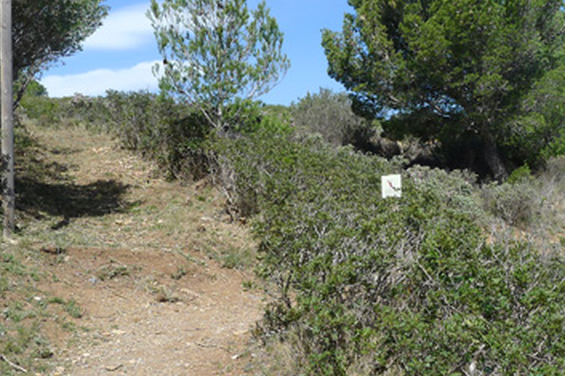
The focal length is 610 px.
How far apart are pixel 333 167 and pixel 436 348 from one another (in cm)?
576

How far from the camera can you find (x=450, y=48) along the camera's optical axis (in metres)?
16.7

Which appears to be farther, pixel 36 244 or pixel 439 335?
pixel 36 244

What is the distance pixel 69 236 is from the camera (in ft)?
32.6

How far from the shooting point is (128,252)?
9475 millimetres

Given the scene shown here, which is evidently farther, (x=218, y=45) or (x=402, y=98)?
(x=402, y=98)

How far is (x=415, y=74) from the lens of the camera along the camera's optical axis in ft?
57.5

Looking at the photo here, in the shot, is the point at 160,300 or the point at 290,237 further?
the point at 160,300

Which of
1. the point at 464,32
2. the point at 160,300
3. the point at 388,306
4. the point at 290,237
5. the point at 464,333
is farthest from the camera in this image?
the point at 464,32

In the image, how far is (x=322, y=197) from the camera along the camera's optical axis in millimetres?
7448

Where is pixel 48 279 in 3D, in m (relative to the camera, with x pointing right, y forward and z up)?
(-2.92, 7.99, -1.16)

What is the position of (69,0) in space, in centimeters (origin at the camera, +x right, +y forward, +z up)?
(-386, 1189, 341)

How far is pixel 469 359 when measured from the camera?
12.3 feet

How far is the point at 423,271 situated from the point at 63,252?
599 centimetres

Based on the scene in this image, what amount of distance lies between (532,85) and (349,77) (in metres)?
5.48

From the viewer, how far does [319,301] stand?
4.58m

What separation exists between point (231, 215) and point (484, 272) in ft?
24.4

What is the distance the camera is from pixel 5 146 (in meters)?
9.62

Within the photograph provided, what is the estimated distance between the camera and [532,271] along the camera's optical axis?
15.4 feet

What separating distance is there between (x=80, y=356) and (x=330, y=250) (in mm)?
2889

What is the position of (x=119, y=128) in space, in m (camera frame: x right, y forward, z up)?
(-4.24, 16.76, 1.53)

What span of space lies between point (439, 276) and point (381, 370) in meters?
0.85

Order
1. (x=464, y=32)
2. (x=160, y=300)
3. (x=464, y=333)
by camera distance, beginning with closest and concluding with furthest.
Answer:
(x=464, y=333)
(x=160, y=300)
(x=464, y=32)
